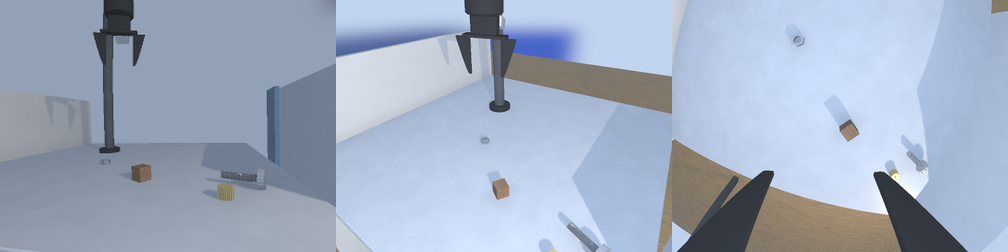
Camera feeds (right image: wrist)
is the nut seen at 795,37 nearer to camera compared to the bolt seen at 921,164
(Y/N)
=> Y
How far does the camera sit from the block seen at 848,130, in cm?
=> Roughly 36.1 centimeters from the viewpoint.
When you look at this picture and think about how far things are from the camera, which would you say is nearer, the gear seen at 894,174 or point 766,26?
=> The closer one is point 766,26.
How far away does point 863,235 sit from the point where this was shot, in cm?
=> It's roughly 196.9 centimeters from the lens.
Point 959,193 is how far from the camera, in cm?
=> Roughly 46.7 centimeters from the viewpoint.
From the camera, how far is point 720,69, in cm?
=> 32.0 centimeters or so.
